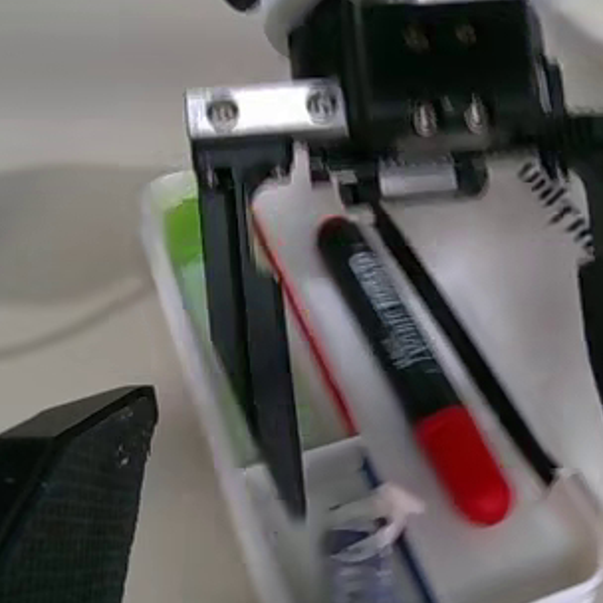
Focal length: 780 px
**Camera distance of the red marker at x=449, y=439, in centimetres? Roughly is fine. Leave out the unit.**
23

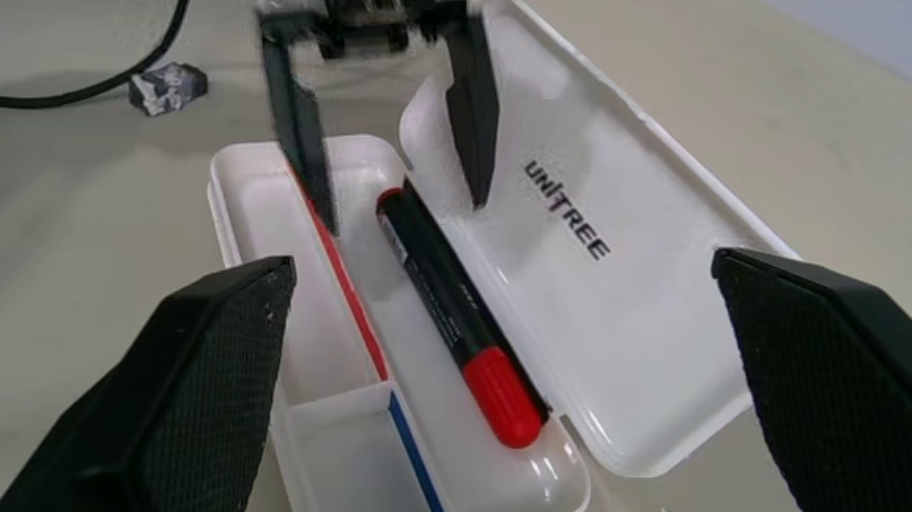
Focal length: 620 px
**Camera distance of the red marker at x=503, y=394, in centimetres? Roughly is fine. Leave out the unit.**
22

